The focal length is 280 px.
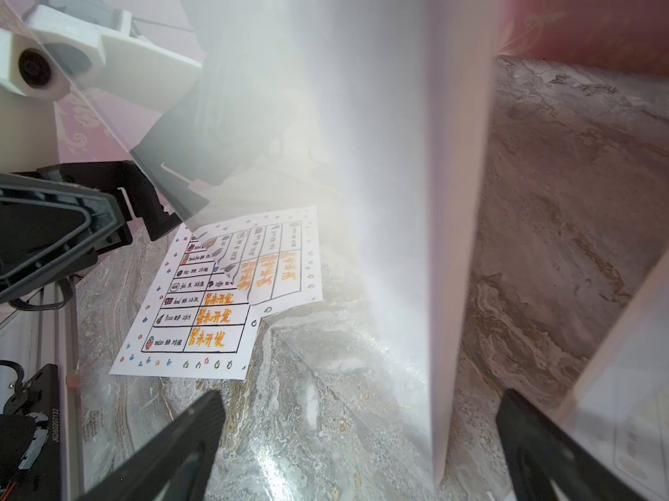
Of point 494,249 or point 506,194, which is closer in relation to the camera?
point 494,249

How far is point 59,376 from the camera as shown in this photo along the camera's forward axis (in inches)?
16.39

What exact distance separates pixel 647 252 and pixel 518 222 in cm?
9.3

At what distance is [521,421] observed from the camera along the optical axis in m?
0.079

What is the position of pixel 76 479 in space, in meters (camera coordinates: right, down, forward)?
(-0.268, 0.223, 0.322)

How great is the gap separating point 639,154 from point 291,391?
38.7 cm

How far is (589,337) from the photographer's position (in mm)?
193

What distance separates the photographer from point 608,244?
0.216 m

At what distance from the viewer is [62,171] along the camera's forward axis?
0.208m

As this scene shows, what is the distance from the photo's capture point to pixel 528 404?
0.081m

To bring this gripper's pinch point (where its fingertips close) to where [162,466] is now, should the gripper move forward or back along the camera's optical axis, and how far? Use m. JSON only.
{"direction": "back", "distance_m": 0.024}

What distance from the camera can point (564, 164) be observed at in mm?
266

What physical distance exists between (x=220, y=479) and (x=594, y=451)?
285 millimetres

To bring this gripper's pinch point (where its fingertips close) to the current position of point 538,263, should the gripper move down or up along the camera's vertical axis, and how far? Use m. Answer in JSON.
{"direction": "up", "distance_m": 0.038}

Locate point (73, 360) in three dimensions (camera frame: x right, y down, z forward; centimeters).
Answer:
(-35.8, 14.2, 42.3)

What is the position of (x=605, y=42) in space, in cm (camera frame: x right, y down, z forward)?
(31.2, -22.3, 29.4)

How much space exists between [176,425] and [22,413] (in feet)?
1.521

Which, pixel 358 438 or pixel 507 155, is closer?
pixel 358 438

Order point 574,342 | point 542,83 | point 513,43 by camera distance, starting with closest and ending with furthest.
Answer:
point 574,342 < point 542,83 < point 513,43

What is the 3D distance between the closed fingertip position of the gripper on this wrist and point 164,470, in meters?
0.055

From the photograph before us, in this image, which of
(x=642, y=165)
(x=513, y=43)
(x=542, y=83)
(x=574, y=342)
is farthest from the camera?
(x=513, y=43)

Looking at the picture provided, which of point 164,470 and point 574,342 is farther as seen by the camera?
point 574,342

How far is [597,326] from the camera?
0.194m

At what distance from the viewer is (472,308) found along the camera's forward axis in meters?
0.237

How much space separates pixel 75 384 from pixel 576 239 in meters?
0.596

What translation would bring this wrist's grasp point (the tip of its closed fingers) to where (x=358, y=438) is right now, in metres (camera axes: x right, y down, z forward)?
(0.011, 0.091, 0.130)

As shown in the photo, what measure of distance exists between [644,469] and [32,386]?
2.098 feet
